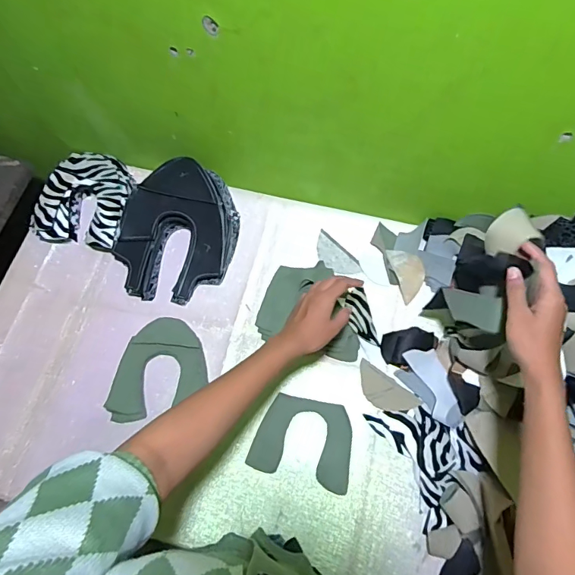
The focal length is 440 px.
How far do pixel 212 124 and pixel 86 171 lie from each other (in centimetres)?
27.6

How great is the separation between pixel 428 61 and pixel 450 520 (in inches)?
23.89

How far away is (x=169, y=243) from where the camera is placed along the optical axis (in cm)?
80.8

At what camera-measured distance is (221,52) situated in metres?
0.571

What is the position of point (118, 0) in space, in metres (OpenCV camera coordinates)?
(-0.215, -0.366, 0.559)

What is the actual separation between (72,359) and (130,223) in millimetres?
252

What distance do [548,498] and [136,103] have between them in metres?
0.773

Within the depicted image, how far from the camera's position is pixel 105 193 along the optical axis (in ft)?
2.576

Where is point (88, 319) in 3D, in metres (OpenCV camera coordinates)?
(-0.347, 0.056, 0.765)

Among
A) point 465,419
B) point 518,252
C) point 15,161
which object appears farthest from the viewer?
point 15,161

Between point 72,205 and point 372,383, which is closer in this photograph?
point 372,383

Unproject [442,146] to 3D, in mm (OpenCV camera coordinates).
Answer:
(217, -198, 614)

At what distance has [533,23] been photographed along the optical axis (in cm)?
43.4

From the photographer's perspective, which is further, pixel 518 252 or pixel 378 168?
pixel 378 168

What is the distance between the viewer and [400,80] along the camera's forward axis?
0.537 meters

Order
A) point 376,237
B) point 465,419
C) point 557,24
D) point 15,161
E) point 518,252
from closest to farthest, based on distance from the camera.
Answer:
point 557,24
point 518,252
point 465,419
point 376,237
point 15,161

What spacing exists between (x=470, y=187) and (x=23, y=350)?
78.4 centimetres

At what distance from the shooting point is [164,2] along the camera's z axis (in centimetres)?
53.7

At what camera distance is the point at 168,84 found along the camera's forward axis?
65.6cm

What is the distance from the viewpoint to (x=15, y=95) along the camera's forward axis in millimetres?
766

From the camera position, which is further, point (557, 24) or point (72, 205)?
point (72, 205)

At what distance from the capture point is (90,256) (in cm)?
80.5

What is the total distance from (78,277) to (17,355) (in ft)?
0.538
